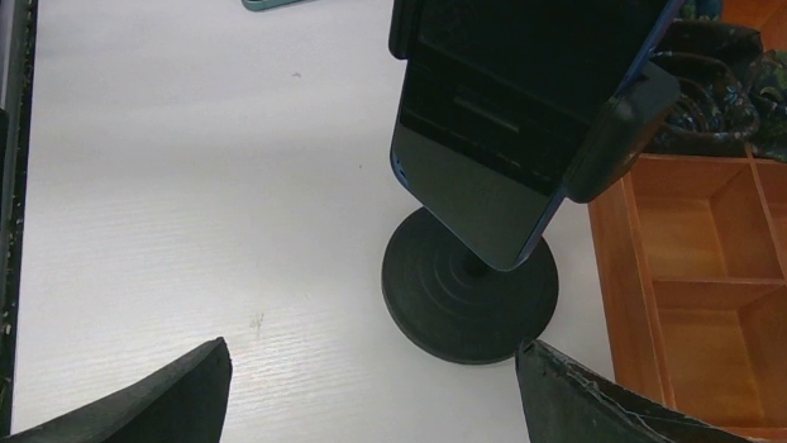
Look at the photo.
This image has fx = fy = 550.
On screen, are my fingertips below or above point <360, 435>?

above

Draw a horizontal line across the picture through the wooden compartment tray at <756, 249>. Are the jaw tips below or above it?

below

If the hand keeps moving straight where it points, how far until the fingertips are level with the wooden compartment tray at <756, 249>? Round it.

15 cm

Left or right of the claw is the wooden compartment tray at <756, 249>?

right

